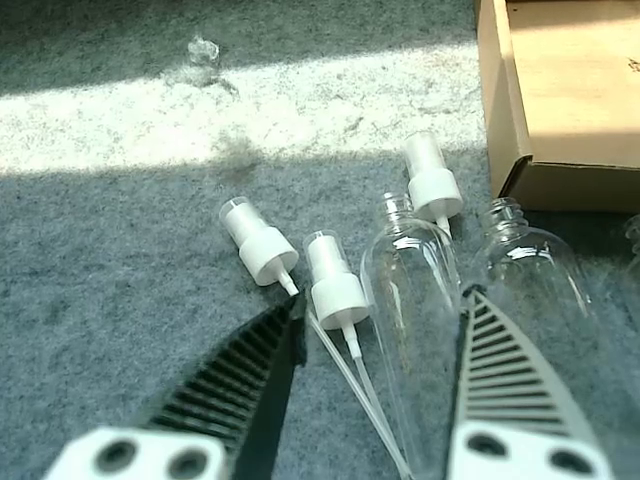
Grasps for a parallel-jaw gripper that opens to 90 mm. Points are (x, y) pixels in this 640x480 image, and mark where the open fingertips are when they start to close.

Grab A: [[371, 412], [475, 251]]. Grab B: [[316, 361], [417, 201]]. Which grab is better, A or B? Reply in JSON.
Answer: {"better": "B", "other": "slips"}

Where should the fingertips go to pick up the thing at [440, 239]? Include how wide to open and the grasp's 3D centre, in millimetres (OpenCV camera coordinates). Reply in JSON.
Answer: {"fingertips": [[321, 356], [417, 206]], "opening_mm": 83, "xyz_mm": [24, 16, 200]}

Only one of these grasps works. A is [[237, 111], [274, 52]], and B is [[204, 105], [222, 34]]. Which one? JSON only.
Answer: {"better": "B", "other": "misses"}

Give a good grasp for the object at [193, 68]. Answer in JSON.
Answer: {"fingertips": [[173, 94], [238, 41]]}

